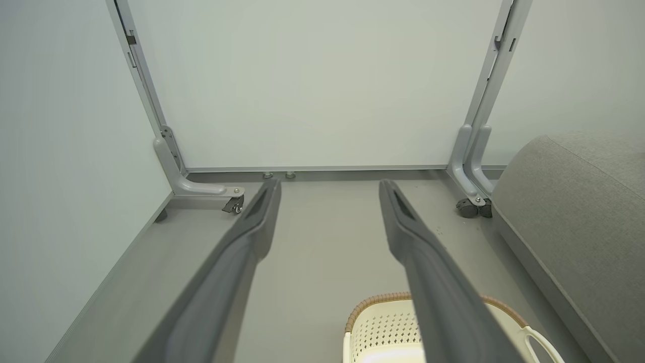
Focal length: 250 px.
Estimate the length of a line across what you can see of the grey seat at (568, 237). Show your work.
Actual size ~ 39.9 cm
Opposite edges: (568, 133), (568, 327)
Apparent size = 327 - 133 = 194 px
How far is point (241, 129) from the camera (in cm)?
78.9
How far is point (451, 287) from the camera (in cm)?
6.5
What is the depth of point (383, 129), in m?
0.81
